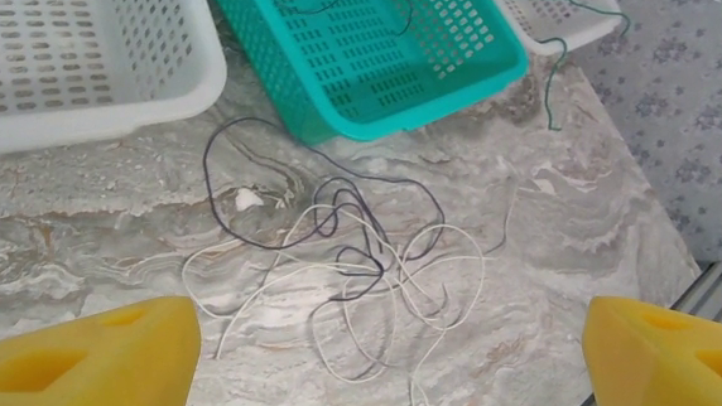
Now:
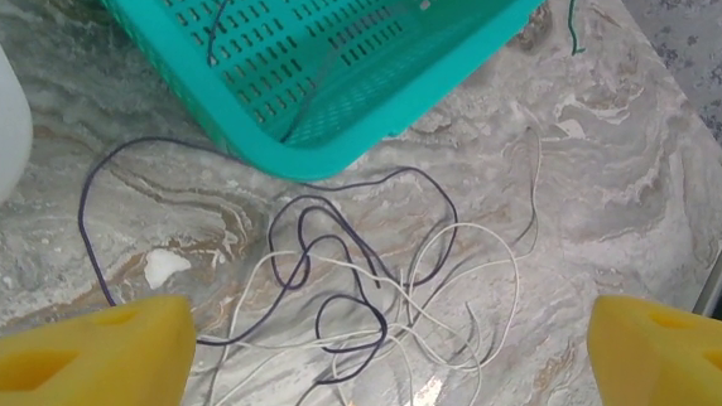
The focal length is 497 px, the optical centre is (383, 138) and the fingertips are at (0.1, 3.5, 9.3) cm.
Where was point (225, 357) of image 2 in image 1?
[275, 264]
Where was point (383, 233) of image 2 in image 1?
[390, 219]
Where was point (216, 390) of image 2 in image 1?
[266, 282]
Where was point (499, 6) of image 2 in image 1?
[489, 75]
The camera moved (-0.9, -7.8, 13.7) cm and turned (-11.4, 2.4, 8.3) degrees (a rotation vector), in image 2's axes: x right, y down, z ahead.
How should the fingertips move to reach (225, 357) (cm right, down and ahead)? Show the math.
Match in image 1: (275, 264)
Lens distortion: small
With the camera's turn undone = (275, 264) rotated by (11.4, -2.4, -8.3) degrees = (269, 179)
Disparity in y = 179 − 357 = -178 px
Pixels from centre = 179 − 138 = 41 px
Depth = (focal length × move down − pixels from centre × move ahead) / disparity = (497 × (-7.8) − 41 × 13.7) / (-178) = (-3876.6 − 561.7) / (-178) = -4438.3 / (-178) = 24.9 cm
Right of the camera ≈ -8.0 cm
Down from the camera ≈ 11.1 cm
Offset = (right, down, depth) − fingertips = (-8.0, 11.1, 24.9) − (0.1, 3.5, 9.3) = (-8.1, 7.6, 15.6) cm
Is that point where the fingertips would close? no
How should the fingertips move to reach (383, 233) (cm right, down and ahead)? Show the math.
Match in image 1: (390, 219)
Lens distortion: small
With the camera's turn undone = (390, 219) rotated by (11.4, -2.4, -8.3) degrees = (374, 119)
Disparity in y = 119 − 233 = -114 px
Pixels from centre = 119 − 138 = -19 px
Depth = (focal length × move down − pixels from centre × move ahead) / disparity = (497 × (-7.8) − (-19) × 13.7) / (-114) = (-3876.6 − (-260.3)) / (-114) = -3616.3 / (-114) = 31.7 cm
Right of the camera = (x − centre x) × depth / focal length = (383 − 383) × 31.7 / 497 = 0.0 cm
Down from the camera = (y − centre y) × depth / focal length = (233 − 138) × 31.7 / 497 = 6.1 cm
Offset = (right, down, depth) − fingertips = (0.0, 6.1, 31.7) − (0.1, 3.5, 9.3) = (-0.1, 2.6, 22.4) cm
Is that point where the fingertips would close? no
